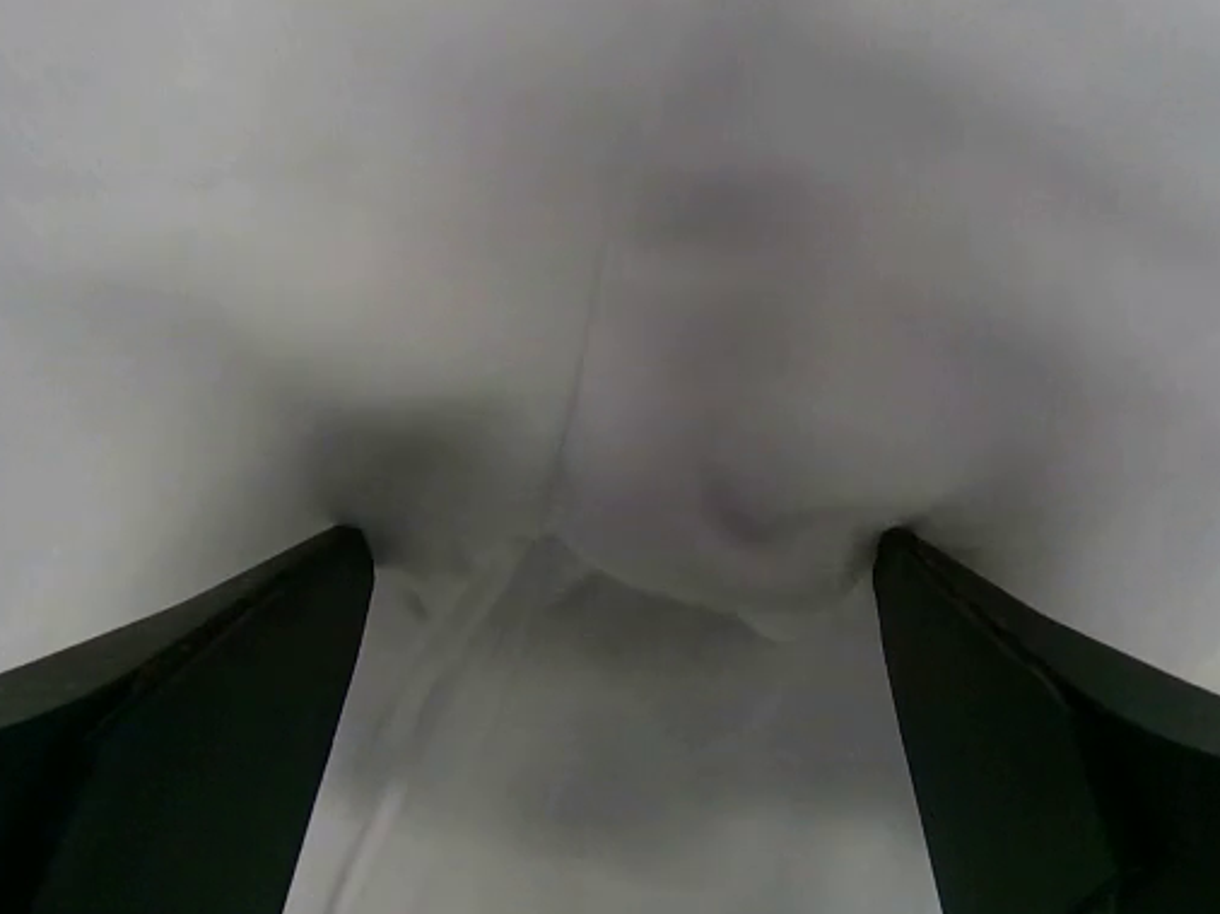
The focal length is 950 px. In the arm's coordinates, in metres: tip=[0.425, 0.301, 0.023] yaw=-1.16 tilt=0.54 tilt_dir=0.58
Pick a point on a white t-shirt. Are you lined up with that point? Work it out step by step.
White t-shirt: at (630, 230)
Spot straight below the gripper: (626, 536)
Offset right in the image ≈ 0.001 m
Offset up in the image ≈ 0.050 m
Image right, in the arm's axes = (cos(yaw), sin(yaw)) = (cos(-1.16), sin(-1.16)) = (0.399, -0.917)
Image up, in the arm's axes = (-sin(yaw), cos(yaw)) = (0.917, 0.399)
Move = offset right * image right + offset up * image up = 0.001 * (0.399, -0.917) + 0.050 * (0.917, 0.399) = (0.046, 0.019) m
New position = tip + move = (0.425, 0.301) + (0.046, 0.019) = (0.471, 0.320) m
Distance to move = sqrt(0.046^2 + 0.019^2) = 0.050 m
Lined up (within 0.02 m)? 0.050 >= 0.02, so no
